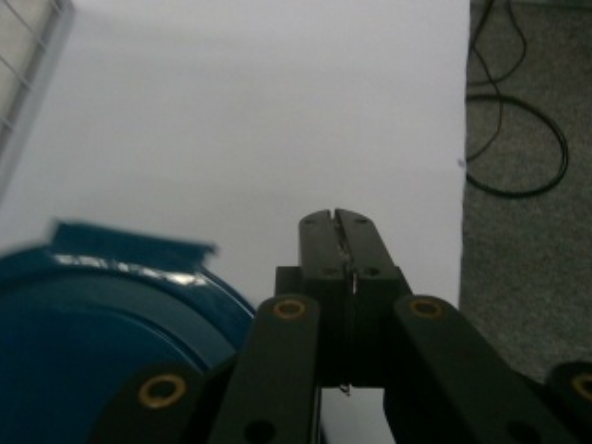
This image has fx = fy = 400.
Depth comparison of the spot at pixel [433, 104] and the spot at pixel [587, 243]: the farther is the spot at pixel [587, 243].
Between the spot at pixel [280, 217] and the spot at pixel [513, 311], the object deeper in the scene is the spot at pixel [513, 311].
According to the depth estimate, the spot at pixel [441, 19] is 23.0 cm from the camera.
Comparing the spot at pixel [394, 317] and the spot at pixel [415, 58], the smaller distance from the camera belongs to the spot at pixel [394, 317].
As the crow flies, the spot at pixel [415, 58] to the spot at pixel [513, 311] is 79.7 cm.
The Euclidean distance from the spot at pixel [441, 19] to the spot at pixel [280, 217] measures 15.1 cm.
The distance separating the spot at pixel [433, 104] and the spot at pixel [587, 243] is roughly 90.2 cm.
